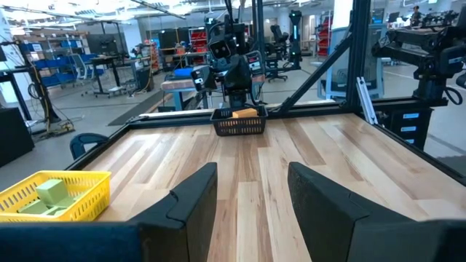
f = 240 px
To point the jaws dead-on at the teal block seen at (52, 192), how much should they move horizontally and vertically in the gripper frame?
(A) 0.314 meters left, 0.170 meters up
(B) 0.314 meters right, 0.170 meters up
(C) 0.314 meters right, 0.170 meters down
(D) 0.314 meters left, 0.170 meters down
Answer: D
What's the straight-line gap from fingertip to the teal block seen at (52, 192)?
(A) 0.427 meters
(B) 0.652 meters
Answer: A
